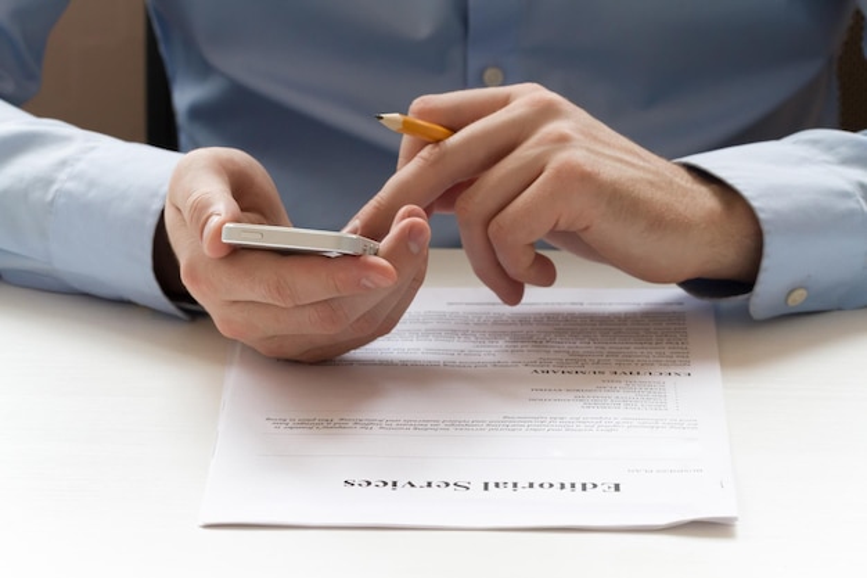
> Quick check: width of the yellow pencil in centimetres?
0.8 centimeters.
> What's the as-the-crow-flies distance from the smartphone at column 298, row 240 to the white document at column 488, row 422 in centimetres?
11.7 centimeters.
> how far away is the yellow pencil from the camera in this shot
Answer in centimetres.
87.6 centimeters.
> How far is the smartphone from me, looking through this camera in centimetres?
77.3 centimeters.
